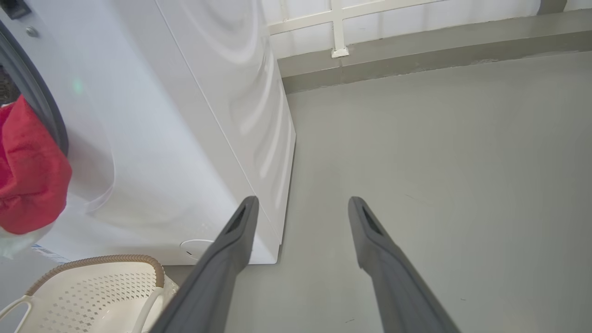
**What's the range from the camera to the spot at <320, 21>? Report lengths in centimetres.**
about 81.8 cm

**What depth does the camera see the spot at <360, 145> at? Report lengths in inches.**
about 23.9 in

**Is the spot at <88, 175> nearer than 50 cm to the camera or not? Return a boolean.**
true

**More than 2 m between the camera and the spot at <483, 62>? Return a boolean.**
false

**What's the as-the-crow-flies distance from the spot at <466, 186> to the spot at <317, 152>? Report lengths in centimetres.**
about 34.1 cm

